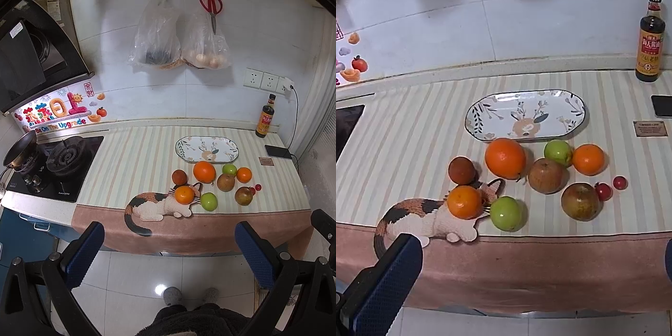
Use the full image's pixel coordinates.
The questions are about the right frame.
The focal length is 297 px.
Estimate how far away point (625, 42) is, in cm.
72.6
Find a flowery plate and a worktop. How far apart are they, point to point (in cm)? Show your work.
Flowery plate: pixel (483, 119), depth ≈ 69.1 cm
Worktop: pixel (392, 162), depth ≈ 64.6 cm
Gap in the image plane ≈ 24.0 cm
Depth gap = 69.1 - 64.6 = 4.5 cm
Total distance = sqrt(gap in the image plane^2 + depth gap^2) = sqrt(24.0^2 + 4.5^2) = 24.4 cm
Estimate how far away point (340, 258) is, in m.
0.488
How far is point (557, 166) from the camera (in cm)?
53.1
